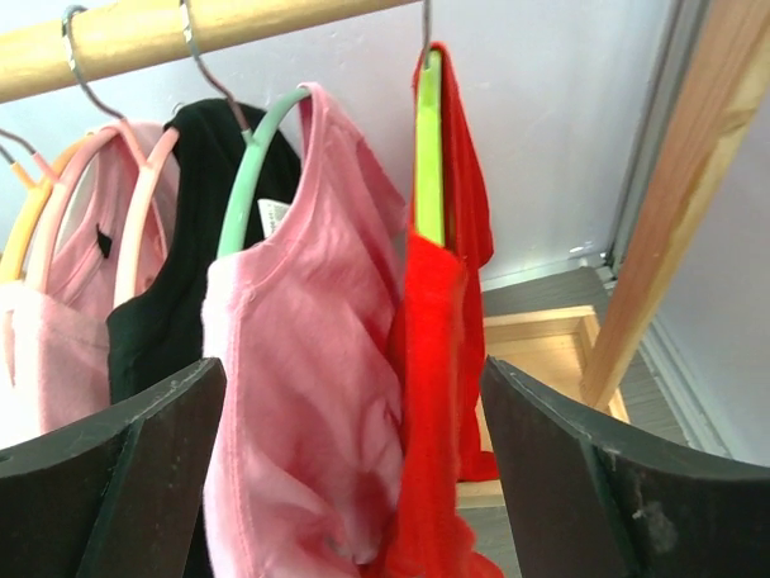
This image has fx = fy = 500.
Q1. Between saying the wooden rod at pixel column 151, row 31 is on the photo's right and saying it is on the photo's left, which is the mistake, the second or the first? Return JSON.
A1. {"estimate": "the first"}

Q2. If the image centre were the origin and the x-axis pointed left, would the wooden rod at pixel column 151, row 31's x value be negative or positive? Return JSON.
A2. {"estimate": "positive"}

